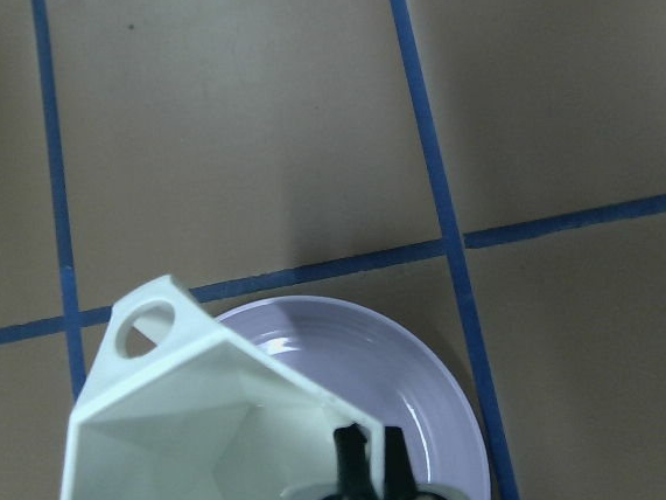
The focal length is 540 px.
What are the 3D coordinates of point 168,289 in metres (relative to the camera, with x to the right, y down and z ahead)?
(-0.067, 0.016, 0.218)

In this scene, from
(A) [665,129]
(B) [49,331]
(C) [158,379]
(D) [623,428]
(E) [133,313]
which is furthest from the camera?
(B) [49,331]

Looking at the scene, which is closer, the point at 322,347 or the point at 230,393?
the point at 230,393

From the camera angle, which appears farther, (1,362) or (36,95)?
(36,95)

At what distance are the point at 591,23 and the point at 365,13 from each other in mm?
138

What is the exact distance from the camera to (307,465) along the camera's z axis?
0.633ft

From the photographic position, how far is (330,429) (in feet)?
0.597

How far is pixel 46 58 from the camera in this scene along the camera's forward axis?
0.366m

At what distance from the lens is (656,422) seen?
29.3 centimetres

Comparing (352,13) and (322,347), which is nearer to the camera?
(322,347)

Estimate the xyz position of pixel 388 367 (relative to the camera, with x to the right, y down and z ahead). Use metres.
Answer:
(0.032, 0.066, 0.305)

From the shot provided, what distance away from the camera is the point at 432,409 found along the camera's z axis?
0.972 ft

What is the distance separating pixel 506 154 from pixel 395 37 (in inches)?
3.99

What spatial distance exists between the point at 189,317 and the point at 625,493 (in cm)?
25.6

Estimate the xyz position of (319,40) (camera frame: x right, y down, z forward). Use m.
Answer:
(-0.009, -0.134, 0.346)

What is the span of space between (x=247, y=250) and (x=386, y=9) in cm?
17.6

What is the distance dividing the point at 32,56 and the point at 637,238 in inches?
15.84

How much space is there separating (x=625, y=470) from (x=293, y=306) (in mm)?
203

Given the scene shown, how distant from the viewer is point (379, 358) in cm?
30.6

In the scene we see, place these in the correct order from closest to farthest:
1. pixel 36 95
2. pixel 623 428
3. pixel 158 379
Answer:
pixel 158 379
pixel 623 428
pixel 36 95

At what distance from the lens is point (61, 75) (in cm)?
36.2

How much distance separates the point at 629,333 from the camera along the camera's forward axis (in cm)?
30.1

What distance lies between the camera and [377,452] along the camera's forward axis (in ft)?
0.453
